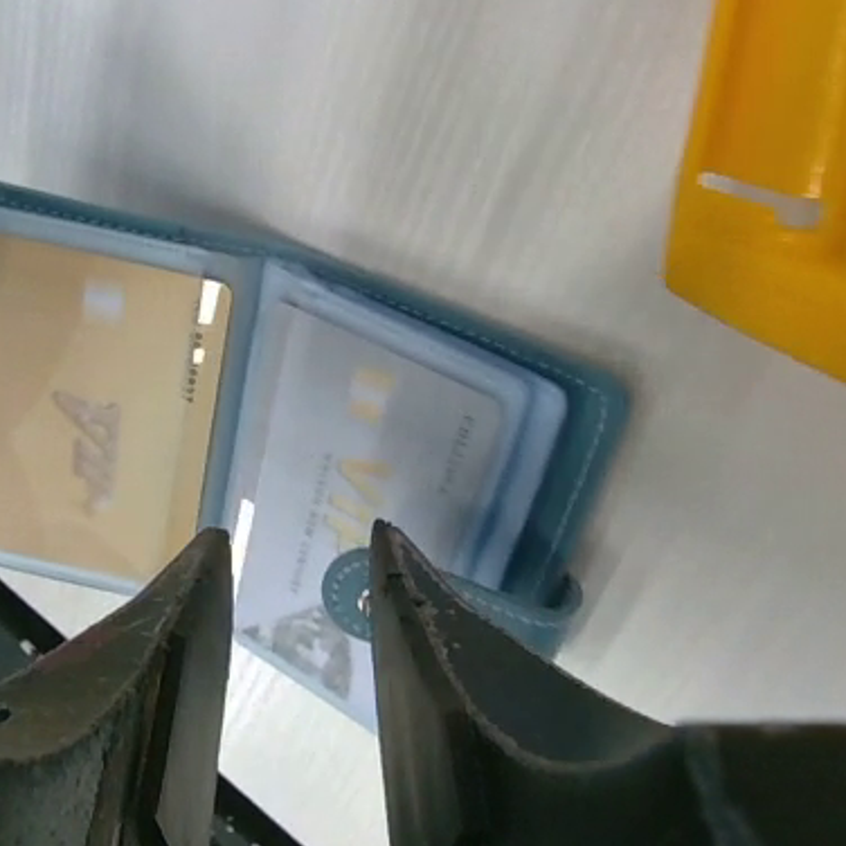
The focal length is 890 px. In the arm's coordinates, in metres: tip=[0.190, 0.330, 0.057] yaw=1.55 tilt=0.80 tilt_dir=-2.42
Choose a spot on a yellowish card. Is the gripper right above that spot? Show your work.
Yellowish card: at (102, 345)
Going straight down, the gripper lands at: (415, 475)
Offset right in the picture: about -0.071 m
Offset up in the picture: about 0.020 m
Picture right, in the arm's axes = (cos(yaw), sin(yaw)) = (cos(1.55), sin(1.55)) = (0.021, 1.000)
Picture up, in the arm's axes = (-sin(yaw), cos(yaw)) = (-1.000, 0.021)
Move = offset right * picture right + offset up * picture up = -0.071 * (0.021, 1.000) + 0.020 * (-1.000, 0.021) = (-0.021, -0.071) m
Goal = tip + move = (0.190, 0.330) + (-0.021, -0.071) = (0.169, 0.259) m
Length of the move = sqrt((-0.021)^2 + (-0.071)^2) = 0.074 m
Lined up (within 0.02 m)? 0.074 >= 0.02, so no
